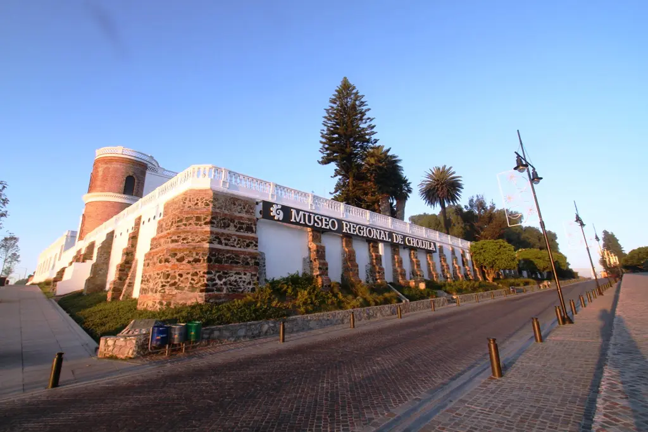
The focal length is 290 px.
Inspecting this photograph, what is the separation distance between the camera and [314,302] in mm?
15812

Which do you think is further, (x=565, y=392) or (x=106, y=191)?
(x=106, y=191)

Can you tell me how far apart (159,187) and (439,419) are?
19.2 meters

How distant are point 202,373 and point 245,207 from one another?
31.7 ft

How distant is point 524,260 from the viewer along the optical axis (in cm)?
5666

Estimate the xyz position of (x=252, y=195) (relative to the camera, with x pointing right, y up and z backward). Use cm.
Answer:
(-411, 117, -1667)

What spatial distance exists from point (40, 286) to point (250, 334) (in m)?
42.0

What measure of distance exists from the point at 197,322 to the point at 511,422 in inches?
396

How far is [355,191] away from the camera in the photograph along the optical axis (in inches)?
1314

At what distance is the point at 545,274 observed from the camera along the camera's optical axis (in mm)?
67062

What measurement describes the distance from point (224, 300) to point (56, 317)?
9.90 m

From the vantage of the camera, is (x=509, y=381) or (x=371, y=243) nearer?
(x=509, y=381)

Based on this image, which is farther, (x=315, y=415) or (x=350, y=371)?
(x=350, y=371)

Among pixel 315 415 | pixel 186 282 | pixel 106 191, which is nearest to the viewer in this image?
pixel 315 415

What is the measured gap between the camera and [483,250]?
41062mm

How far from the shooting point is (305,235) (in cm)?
1911

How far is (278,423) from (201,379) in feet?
11.4

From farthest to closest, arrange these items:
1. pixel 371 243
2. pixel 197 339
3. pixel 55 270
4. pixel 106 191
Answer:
1. pixel 55 270
2. pixel 106 191
3. pixel 371 243
4. pixel 197 339

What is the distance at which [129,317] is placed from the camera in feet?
42.6

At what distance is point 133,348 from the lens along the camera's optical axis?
9.34 meters

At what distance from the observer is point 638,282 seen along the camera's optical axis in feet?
102

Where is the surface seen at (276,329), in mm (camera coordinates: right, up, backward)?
(-2161, -5123, -13070)

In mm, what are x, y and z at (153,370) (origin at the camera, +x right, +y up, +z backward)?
(-4832, -4375, -8188)
